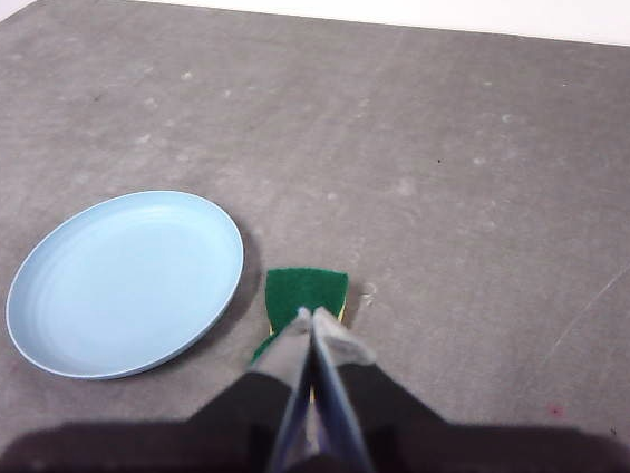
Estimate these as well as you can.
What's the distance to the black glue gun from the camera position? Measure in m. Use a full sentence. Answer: I can't find the black glue gun in this picture.
How far is point <133, 391> away from the plate at pixel <127, 280>? Measure in m. Use a full sentence. Answer: The real-world distance between point <133, 391> and the plate at pixel <127, 280> is approximately 0.105 meters.
